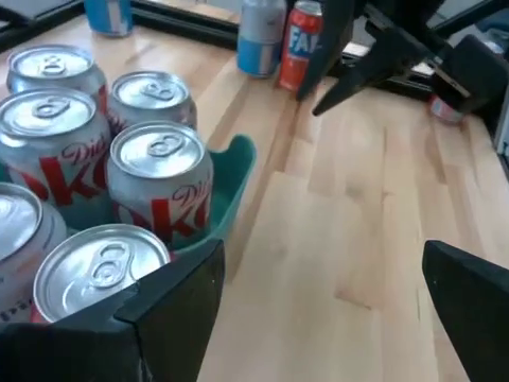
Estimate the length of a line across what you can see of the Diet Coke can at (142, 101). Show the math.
Physical size ≈ 5.6 cm
Edge pixels: (109, 104), (191, 98)
Size in pixels = √((191 − 109)² + (104 − 98)²) = 82 px
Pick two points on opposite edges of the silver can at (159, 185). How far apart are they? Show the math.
Physical size ≈ 5.8 cm
Edge pixels: (109, 185), (211, 185)
Size in pixels = 211 − 109 = 102 px
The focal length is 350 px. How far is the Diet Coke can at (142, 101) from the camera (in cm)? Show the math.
Distance from the camera = focal length × physical size ÷ size in pixels = 350 × 5.6 ÷ 82 = 23.9 cm
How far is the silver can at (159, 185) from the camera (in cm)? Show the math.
Distance from the camera = focal length × physical size ÷ size in pixels = 350 × 5.8 ÷ 102 = 19.9 cm
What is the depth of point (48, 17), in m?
0.522
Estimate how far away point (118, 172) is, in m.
0.195
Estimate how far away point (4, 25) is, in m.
0.480
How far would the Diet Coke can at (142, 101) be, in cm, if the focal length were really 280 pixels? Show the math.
Distance from the camera = focal length × physical size ÷ size in pixels = 280 × 5.6 ÷ 82 = 19.1 cm
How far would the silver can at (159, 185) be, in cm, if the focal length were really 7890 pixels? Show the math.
Distance from the camera = focal length × physical size ÷ size in pixels = 7890 × 5.8 ÷ 102 = 448.6 cm
